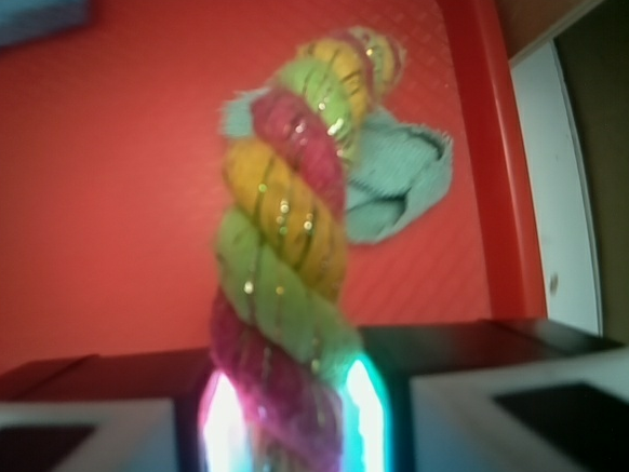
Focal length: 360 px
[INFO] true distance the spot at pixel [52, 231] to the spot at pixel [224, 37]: 12 centimeters
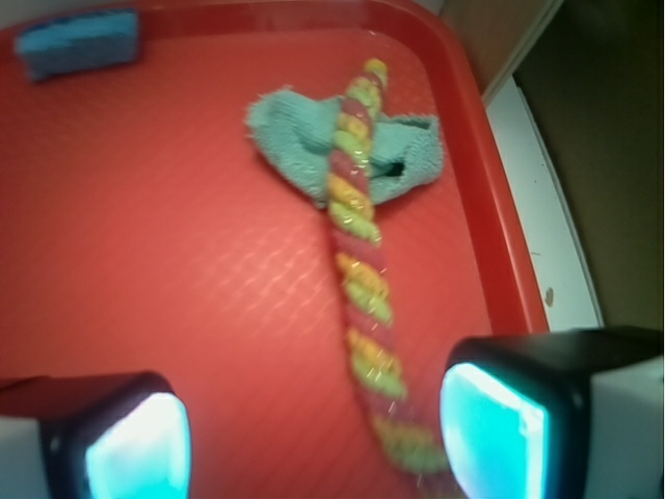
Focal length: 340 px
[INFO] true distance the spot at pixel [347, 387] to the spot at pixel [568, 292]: 12 centimeters
